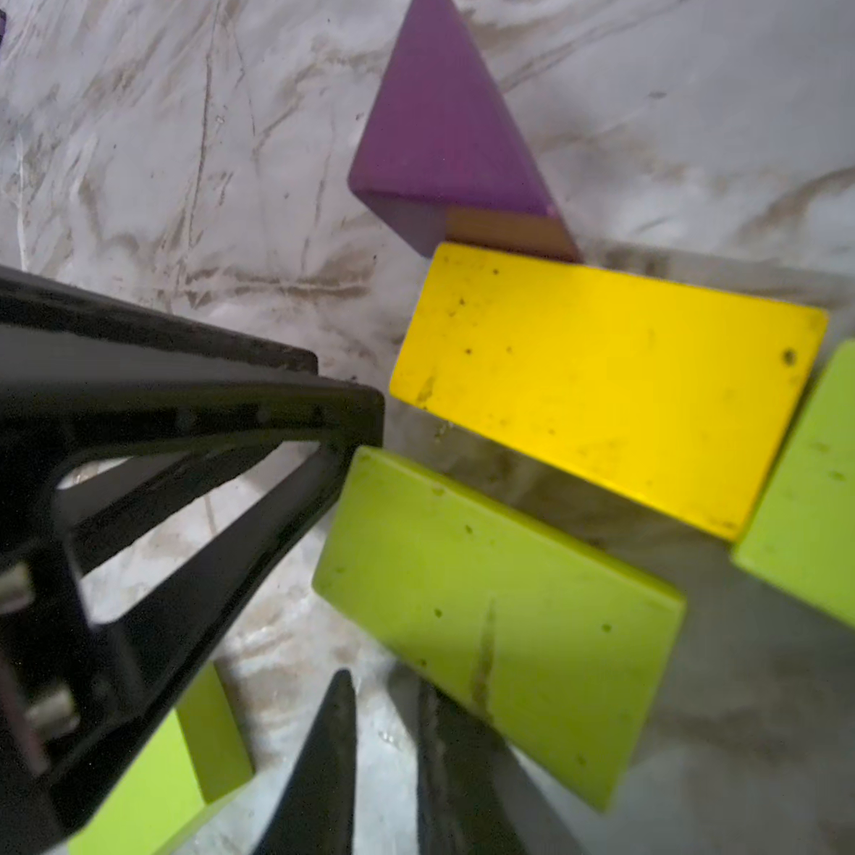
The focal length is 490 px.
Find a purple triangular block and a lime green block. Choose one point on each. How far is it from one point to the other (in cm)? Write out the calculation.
Purple triangular block: pixel (444, 171), depth: about 7.7 cm
Lime green block: pixel (525, 621), depth: about 7.5 cm
Offset across the image: about 6.7 cm
Depth offset = 7.7 - 7.5 = 0.2 cm
Total distance = sqrt(offset across the image^2 + depth offset^2) = sqrt(6.7^2 + 0.2^2) = 6.7 cm
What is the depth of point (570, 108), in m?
0.098
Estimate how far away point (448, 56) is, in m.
0.080
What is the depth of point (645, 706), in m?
0.065
